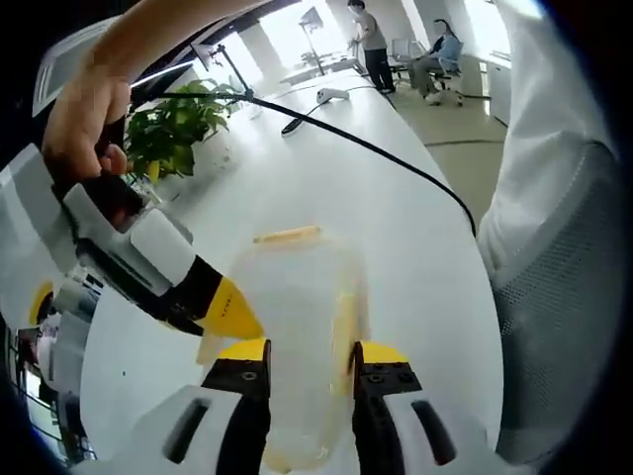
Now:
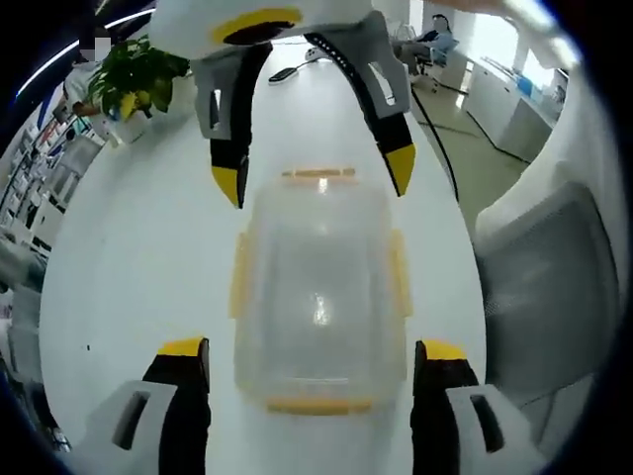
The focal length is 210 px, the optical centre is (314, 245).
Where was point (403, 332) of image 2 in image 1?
hidden
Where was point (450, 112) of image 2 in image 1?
[479, 122]
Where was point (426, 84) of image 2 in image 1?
[451, 99]
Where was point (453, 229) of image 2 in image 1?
[464, 264]
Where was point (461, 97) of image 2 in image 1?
[487, 103]
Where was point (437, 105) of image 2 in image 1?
[465, 118]
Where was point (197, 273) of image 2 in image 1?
hidden
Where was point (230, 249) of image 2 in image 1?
hidden
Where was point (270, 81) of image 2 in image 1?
[283, 133]
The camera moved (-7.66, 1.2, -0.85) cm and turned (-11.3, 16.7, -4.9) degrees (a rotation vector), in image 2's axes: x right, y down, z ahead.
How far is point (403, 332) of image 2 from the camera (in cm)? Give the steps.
In image 1: hidden, so can't triangulate
Depth ≈ 17.4 cm
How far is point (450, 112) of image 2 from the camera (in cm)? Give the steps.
In image 1: (479, 122)
Lens distortion: too large to triangulate
Depth ≈ 178.1 cm
